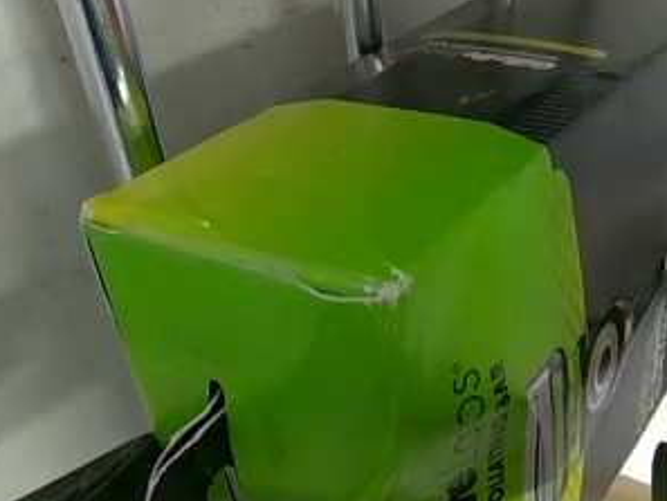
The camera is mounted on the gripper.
**Question:** What's the depth to the spot at (427, 452)?
**Answer:** ~4.6 inches

**Question:** I'm wondering how far the spot at (14, 284) is from the spot at (542, 333).
**Answer:** ~3.8 inches

**Question:** How far does the spot at (542, 333) lie from the point of view of this shot?
**Answer:** ~5.6 inches

**Question:** How far is the spot at (555, 374) from where the picture was taken?
**Answer:** ~5.9 inches

**Question:** Find how much deeper the spot at (113, 120) is than the spot at (360, 198) in this image.
**Answer:** ~1.3 inches

